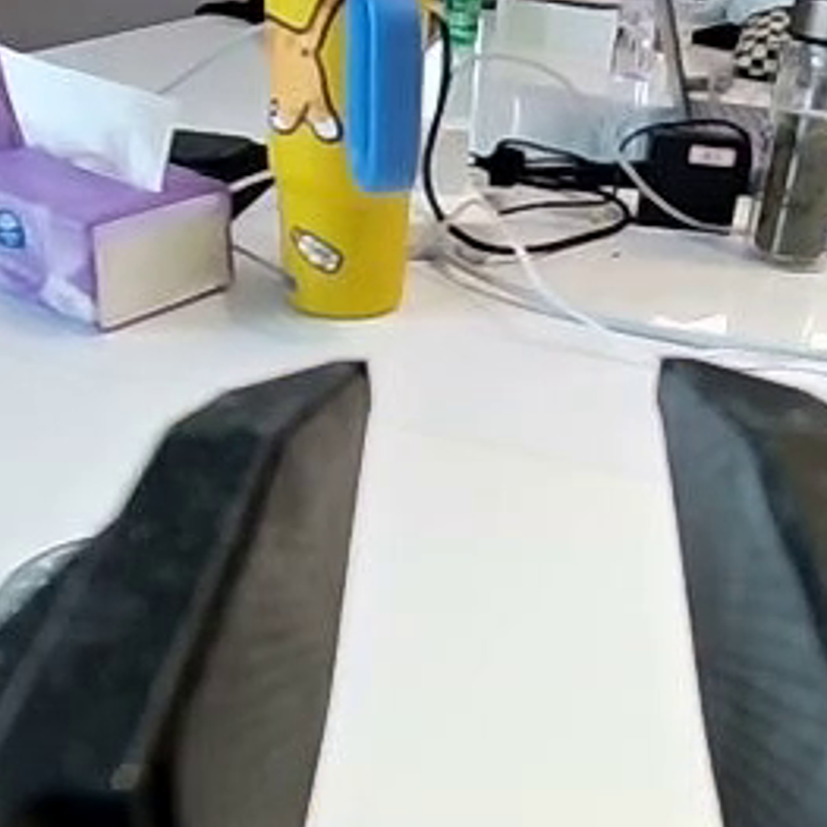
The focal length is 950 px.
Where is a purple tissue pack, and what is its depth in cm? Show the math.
Location: (55, 234)
Opposite edges: (73, 319), (92, 175)
Size in the image = √((92 − 73)² + (319 − 175)²) = 145 px
Actual size ≈ 7.3 cm
Distance = focal length × actual size ÷ size in the image = 950 × 7.3 ÷ 145 = 47.8 cm
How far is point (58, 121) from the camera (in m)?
0.503
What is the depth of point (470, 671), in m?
0.288
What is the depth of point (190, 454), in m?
0.071
